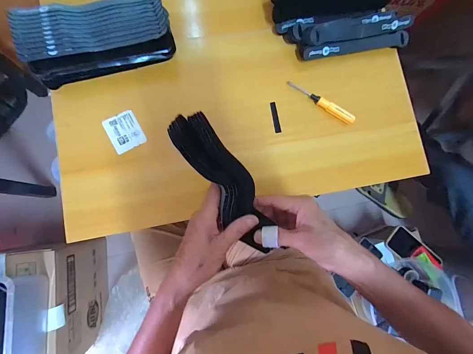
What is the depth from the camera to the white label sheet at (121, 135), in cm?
41.1
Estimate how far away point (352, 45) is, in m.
0.44
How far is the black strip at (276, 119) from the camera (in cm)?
43.7
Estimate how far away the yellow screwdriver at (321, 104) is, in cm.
43.9
